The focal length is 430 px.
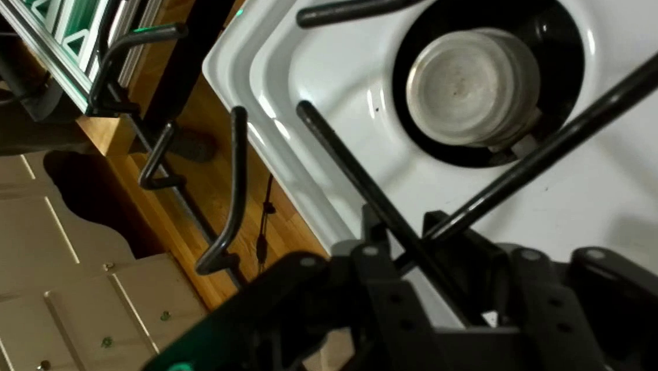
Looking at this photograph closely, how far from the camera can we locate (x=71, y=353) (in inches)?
51.16

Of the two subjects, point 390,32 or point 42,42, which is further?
point 42,42

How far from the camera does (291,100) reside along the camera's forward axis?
0.997 feet

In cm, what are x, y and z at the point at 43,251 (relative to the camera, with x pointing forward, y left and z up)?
(146.6, 98.3, -22.6)

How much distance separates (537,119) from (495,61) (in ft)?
0.152

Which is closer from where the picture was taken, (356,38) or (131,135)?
(356,38)

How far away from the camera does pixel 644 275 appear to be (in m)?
0.113

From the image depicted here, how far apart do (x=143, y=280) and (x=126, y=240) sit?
32.5 centimetres

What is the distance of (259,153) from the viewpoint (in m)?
0.296

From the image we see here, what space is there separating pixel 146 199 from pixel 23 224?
485 mm

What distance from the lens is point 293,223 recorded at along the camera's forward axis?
1475mm

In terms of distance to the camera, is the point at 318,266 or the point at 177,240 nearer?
the point at 318,266

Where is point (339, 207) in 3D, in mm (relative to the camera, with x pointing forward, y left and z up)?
(281, -7, -15)

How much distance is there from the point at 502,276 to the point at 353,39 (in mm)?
209

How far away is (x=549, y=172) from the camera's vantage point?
9.10 inches

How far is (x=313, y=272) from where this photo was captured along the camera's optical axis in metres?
0.115

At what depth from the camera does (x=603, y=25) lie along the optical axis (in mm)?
213
